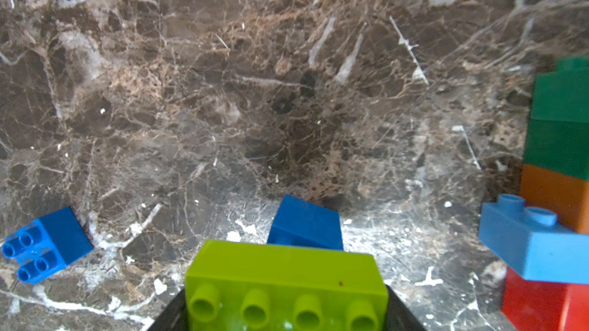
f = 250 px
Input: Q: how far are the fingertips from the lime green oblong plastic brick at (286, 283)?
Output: The lime green oblong plastic brick at (286, 283) is located 23mm from the end effector's fingertips.
